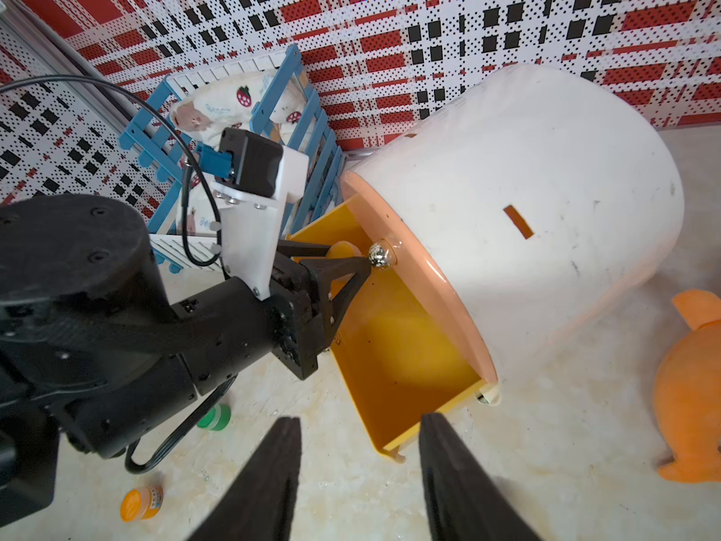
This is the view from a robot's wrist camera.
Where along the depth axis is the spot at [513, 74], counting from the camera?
The spot at [513, 74] lies at roughly 24.4 cm from the camera.
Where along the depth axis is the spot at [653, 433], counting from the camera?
The spot at [653, 433] lies at roughly 30.7 cm from the camera.
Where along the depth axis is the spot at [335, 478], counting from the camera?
The spot at [335, 478] lies at roughly 36.7 cm from the camera.
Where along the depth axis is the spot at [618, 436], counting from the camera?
The spot at [618, 436] lies at roughly 31.3 cm from the camera.
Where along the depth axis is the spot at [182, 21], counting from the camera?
The spot at [182, 21] lies at roughly 51.8 cm from the camera.
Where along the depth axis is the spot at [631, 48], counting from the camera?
The spot at [631, 48] lies at roughly 41.7 cm from the camera.
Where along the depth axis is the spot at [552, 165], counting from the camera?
The spot at [552, 165] lies at roughly 19.7 cm from the camera.
